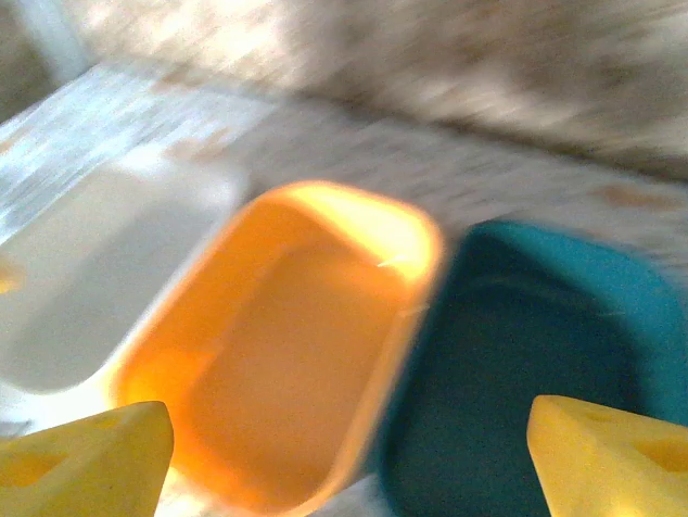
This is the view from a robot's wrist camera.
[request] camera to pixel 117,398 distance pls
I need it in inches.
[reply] 10.2 in
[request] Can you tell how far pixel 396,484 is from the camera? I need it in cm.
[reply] 27.2 cm
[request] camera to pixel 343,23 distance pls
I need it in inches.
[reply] 19.4 in
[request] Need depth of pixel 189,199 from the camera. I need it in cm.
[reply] 44.6 cm
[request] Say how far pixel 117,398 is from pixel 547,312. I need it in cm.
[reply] 32.2 cm
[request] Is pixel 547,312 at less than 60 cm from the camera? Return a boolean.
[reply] true
